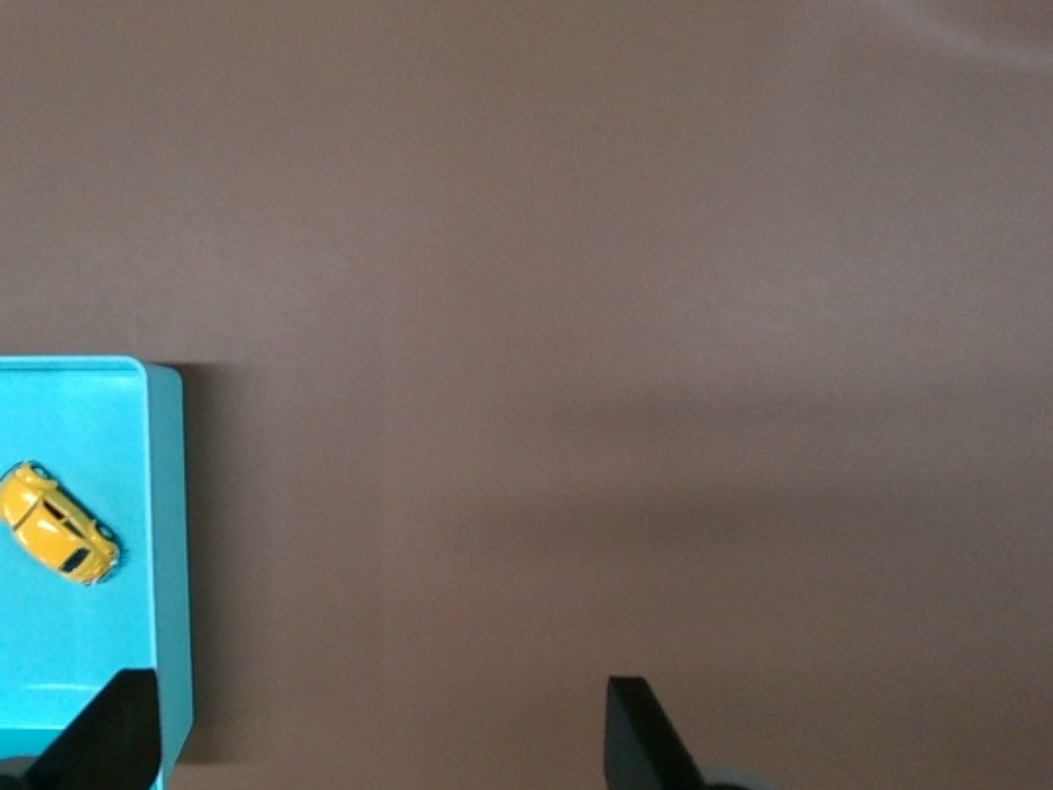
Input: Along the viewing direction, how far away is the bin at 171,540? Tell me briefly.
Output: Approximately 0.570 m.
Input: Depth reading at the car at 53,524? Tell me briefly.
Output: 0.582 m, roughly.
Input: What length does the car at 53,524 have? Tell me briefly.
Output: I'd put the car at 53,524 at 0.108 m.
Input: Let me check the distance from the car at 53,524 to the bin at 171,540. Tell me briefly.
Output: It comes to 0.097 m.
